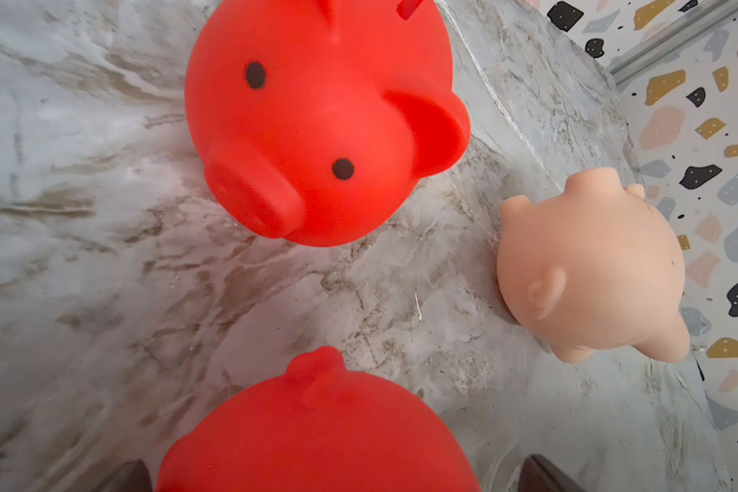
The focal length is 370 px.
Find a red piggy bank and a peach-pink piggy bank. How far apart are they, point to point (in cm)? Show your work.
Red piggy bank: pixel (327, 115), depth ≈ 11.3 cm
Peach-pink piggy bank: pixel (590, 265), depth ≈ 21.6 cm
Offset in the image plane ≈ 15.5 cm
Depth offset = 21.6 - 11.3 = 10.3 cm
Straight-line distance = sqrt(offset in the image plane^2 + depth offset^2) = sqrt(15.5^2 + 10.3^2) = 18.6 cm
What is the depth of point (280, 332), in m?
0.18
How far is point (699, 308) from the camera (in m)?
0.52
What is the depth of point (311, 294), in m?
0.20
